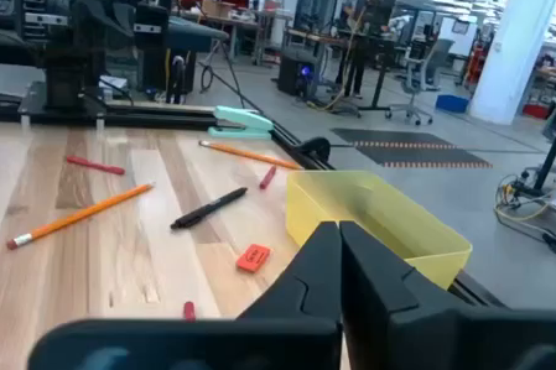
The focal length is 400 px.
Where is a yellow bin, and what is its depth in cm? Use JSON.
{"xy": [330, 194], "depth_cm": 51.8}
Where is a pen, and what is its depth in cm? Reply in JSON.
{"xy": [195, 217], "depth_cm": 46.2}
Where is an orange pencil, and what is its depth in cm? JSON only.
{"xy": [115, 199], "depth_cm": 46.4}
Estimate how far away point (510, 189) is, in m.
3.178
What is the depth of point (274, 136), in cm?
78.8
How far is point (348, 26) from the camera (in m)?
4.201
